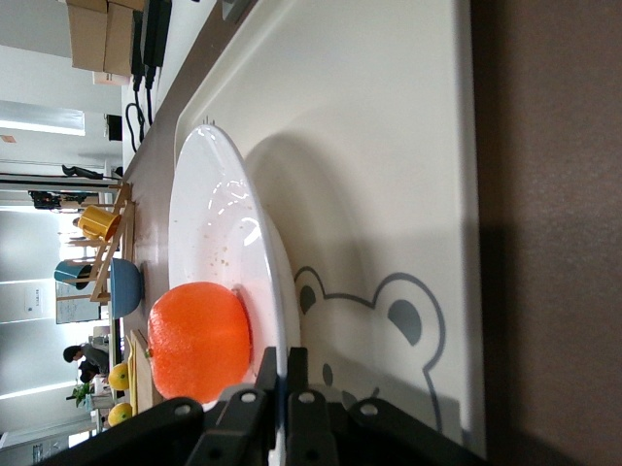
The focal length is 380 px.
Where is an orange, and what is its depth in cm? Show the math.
Location: (199, 330)
Edge pixels: (149, 342), (250, 342)
Span in the image = 250 - 149 = 101 px
Actual span ≈ 5.7 cm
Depth = focal length × actual span / span in the image = 380 × 5.7 / 101 = 21.4 cm
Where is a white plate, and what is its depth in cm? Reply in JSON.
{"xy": [224, 242], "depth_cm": 26.5}
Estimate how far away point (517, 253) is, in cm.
10.2
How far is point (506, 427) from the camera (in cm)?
10.5
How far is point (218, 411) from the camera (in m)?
0.118
